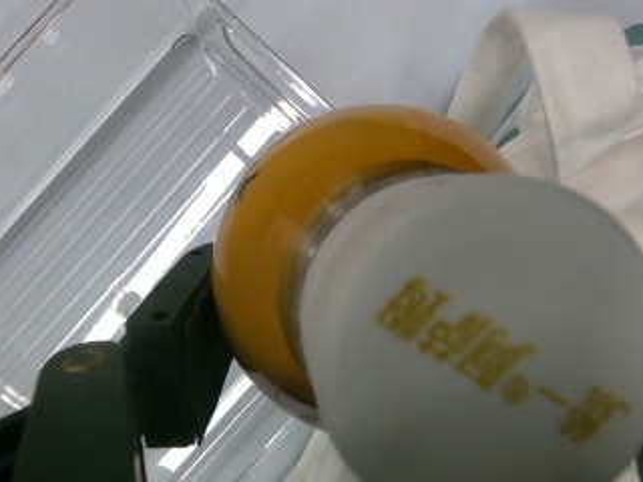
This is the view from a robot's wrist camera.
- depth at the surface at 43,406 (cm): 6.1
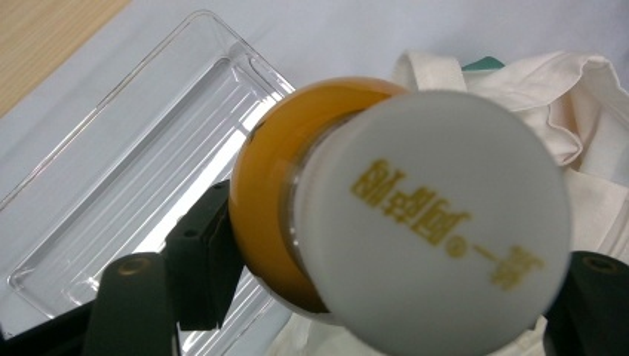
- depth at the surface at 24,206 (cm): 25.5
